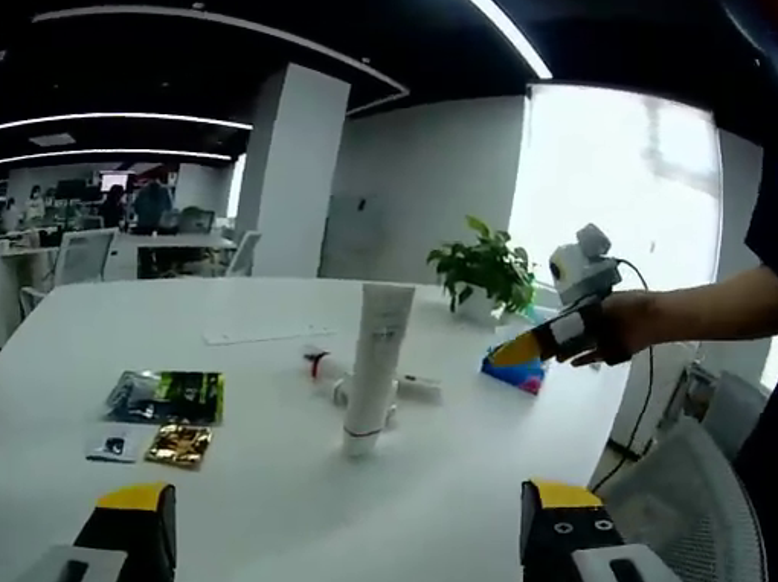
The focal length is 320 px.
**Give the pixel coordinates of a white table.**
(299,538)

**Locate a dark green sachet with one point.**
(168,395)

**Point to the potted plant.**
(485,271)

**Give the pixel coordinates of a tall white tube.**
(372,367)

